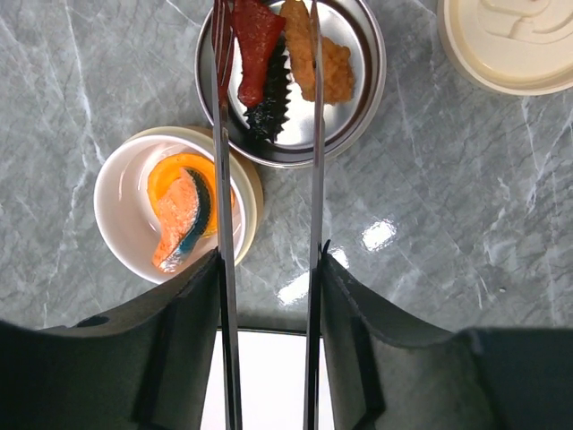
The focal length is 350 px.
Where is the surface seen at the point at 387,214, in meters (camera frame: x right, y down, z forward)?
(0.080, -0.002, 0.276)

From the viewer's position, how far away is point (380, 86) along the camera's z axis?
20.4cm

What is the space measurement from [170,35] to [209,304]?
0.728 ft

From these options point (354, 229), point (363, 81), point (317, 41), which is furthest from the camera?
point (354, 229)

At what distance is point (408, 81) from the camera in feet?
0.805

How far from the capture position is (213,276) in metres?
0.125

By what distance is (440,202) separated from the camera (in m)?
0.268

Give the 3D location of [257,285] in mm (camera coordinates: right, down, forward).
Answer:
(-25, 60, 311)

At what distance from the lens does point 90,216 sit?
1.027ft

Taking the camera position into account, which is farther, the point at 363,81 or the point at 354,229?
the point at 354,229

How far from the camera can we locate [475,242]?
27.4cm

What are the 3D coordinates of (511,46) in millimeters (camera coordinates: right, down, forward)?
(147, -111, 225)

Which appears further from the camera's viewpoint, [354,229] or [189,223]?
[354,229]

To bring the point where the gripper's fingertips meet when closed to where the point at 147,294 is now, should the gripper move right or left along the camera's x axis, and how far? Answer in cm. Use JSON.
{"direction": "left", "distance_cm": 3.2}

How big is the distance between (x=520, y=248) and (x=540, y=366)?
288 millimetres

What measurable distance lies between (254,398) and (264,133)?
0.253m

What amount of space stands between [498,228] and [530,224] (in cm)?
2.3

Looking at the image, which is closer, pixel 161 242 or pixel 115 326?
pixel 115 326

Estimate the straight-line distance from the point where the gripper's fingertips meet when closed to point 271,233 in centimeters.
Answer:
14.5

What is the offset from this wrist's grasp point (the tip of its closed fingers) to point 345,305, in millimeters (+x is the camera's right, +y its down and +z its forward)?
(21, 5, -59)

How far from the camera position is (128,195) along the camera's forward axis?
0.868 ft

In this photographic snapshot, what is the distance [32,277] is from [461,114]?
0.409 metres

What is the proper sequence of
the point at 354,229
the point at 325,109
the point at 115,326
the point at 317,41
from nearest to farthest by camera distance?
1. the point at 115,326
2. the point at 317,41
3. the point at 325,109
4. the point at 354,229

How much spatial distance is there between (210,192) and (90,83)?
0.452 feet

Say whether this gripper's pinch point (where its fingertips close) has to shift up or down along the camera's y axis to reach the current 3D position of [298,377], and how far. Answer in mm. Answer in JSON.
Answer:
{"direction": "down", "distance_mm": 130}

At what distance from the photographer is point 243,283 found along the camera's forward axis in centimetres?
31.3

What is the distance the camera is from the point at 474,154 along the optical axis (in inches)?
10.01
